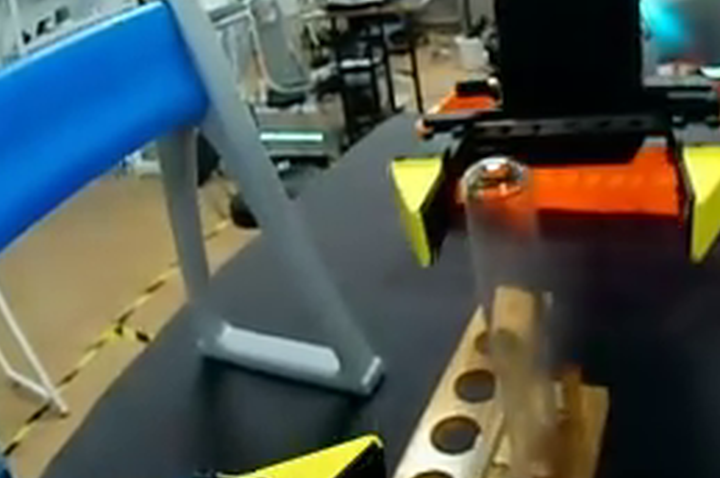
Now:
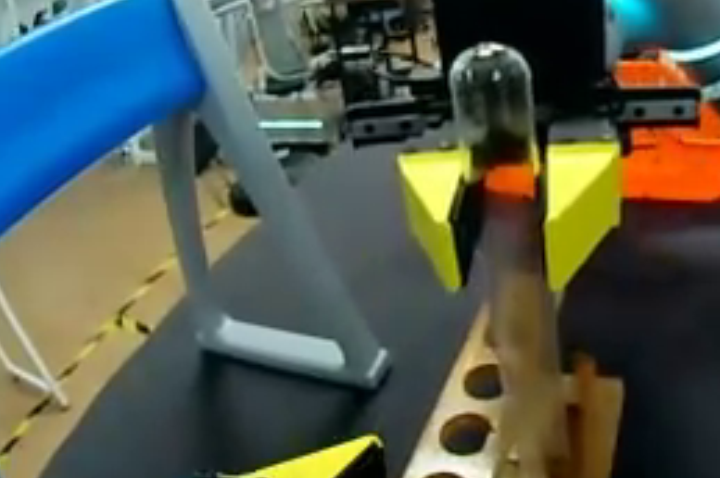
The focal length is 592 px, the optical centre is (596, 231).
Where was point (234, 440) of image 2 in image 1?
[234, 443]
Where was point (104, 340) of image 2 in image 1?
[103, 348]
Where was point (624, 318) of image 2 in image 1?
[609, 327]
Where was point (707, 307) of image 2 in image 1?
[694, 317]
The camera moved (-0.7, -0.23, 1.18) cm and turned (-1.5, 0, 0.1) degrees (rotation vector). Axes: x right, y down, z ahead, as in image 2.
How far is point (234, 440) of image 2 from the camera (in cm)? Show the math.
Match in image 1: (234, 443)
Lens distortion: too large to triangulate
Estimated depth ~ 30.7 cm
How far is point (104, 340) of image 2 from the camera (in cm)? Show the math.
Match in image 1: (103, 348)
Lens distortion: too large to triangulate
Estimated depth ~ 145.5 cm
